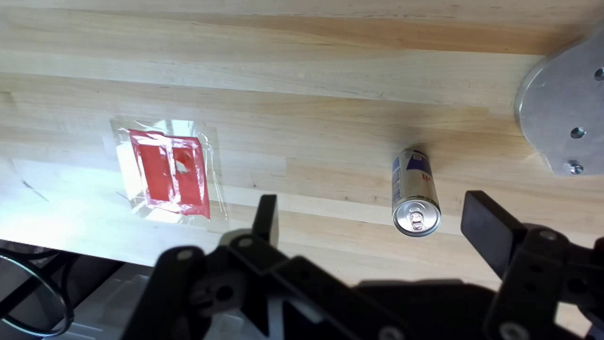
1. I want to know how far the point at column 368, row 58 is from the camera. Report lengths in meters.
0.451 meters
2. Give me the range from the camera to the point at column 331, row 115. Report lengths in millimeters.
497 millimeters
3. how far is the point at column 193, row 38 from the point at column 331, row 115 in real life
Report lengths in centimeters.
22.6 centimeters
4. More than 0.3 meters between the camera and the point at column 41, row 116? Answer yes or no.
yes
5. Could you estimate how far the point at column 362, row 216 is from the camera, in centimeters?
55.8 centimeters
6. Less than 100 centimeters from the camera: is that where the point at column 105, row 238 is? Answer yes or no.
yes
